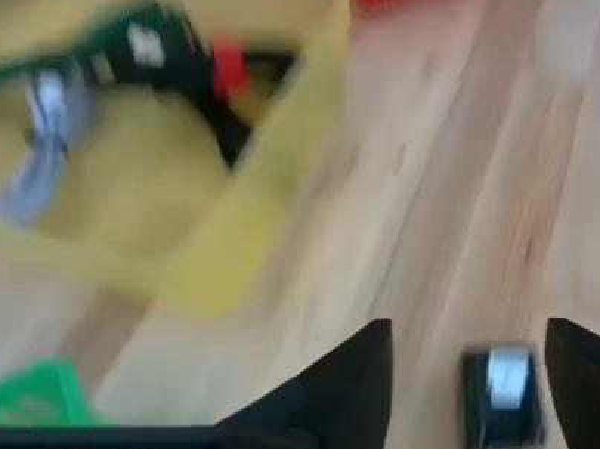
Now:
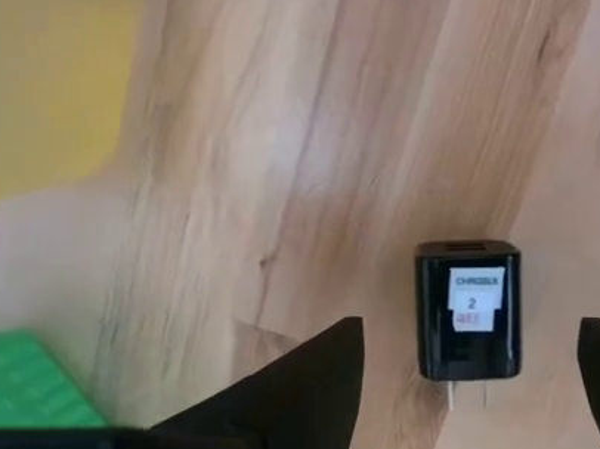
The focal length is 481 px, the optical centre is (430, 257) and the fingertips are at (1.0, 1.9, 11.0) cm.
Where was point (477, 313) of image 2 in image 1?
[508, 393]
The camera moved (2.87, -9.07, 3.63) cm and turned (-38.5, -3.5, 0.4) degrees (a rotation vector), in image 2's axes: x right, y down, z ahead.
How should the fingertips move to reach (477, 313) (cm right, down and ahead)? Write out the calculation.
Same point in image 1: (508, 393)
Lens distortion: small
Corrected for the turn = (508, 393) rotated by (38.5, 3.5, -0.4) degrees = (544, 54)
Shift in y = 54 - 313 = -259 px
Pixels from centre = 54 - 257 = -203 px
Depth = (focal length * move down - pixels from centre * move ahead) / shift = (481 * (-9.07) - (-203) * 3.63) / (-259) = (-4362.67 - (-736.89)) / (-259) = -3625.78 / (-259) = 14.0 cm
Right of the camera = (x - centre x) * depth / focal length = (477 - 430) * 14.0 / 481 = 1.4 cm
Down from the camera = (y - centre y) * depth / focal length = (313 - 257) * 14.0 / 481 = 1.6 cm
From the fingertips = (right, down, depth) - fingertips = (1.4, 1.6, 14.0) - (1.0, 1.9, 11.0) = (0.4, -0.3, 3.0) cm
Between the fingers? no
